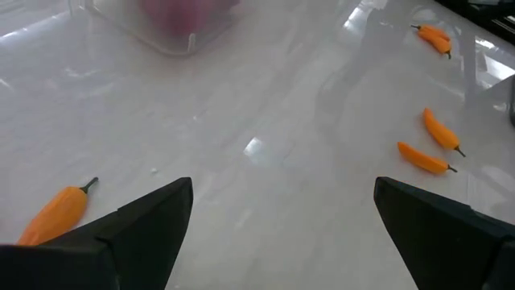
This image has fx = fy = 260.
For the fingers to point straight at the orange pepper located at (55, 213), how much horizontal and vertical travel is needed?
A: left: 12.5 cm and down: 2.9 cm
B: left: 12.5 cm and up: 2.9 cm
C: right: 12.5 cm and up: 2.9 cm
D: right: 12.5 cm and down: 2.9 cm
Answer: A
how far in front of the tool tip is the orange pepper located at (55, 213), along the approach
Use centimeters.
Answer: 2.7 cm
